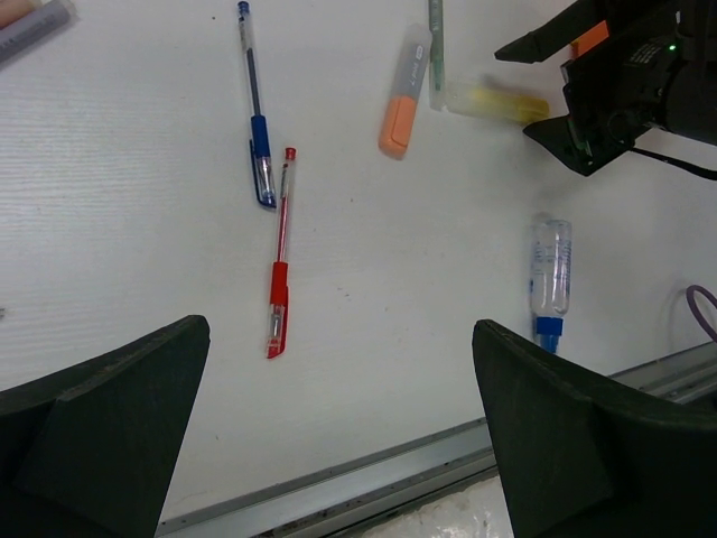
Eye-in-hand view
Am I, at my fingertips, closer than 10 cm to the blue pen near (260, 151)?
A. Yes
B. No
B
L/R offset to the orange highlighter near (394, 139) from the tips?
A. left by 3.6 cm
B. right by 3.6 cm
B
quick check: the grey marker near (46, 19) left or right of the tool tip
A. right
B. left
B
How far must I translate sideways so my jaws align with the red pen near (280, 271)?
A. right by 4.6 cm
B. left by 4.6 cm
B
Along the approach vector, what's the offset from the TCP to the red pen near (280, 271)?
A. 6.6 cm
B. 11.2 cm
B
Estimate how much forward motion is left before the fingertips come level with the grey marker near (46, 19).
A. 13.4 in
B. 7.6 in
B
